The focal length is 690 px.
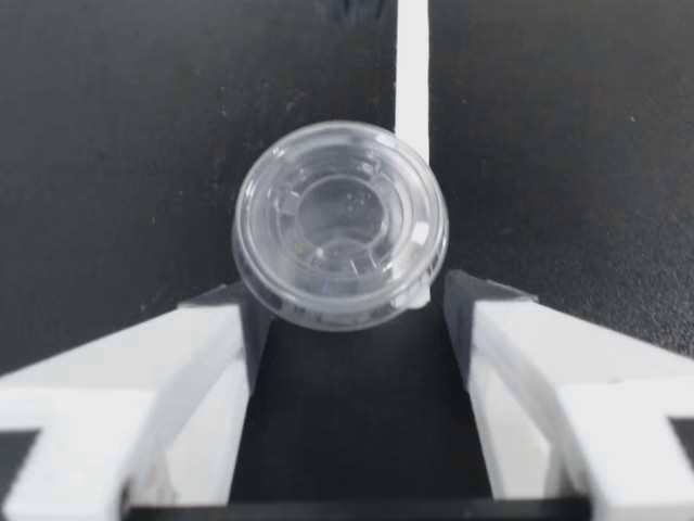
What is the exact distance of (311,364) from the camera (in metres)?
0.153

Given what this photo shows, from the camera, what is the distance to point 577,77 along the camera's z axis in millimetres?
195

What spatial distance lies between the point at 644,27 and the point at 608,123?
0.120 ft

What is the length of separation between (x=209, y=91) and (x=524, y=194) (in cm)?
8.9

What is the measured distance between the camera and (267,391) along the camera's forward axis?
0.484 ft

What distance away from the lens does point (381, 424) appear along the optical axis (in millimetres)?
146

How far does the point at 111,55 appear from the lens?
0.195m

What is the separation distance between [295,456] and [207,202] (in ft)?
0.226

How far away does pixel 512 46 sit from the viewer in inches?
7.83

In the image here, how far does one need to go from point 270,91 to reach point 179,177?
0.035 m

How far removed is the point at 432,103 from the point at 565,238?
2.05 inches

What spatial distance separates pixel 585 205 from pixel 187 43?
0.388 ft

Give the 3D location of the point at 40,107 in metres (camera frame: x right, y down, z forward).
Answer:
(-0.090, -0.041, 0.189)

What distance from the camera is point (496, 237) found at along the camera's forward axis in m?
0.174

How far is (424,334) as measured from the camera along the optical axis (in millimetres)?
158

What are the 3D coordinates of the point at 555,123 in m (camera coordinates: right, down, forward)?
(0.051, -0.036, 0.188)

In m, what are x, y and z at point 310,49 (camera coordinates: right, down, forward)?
(-0.016, -0.059, 0.195)

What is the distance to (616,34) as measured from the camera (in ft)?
0.659
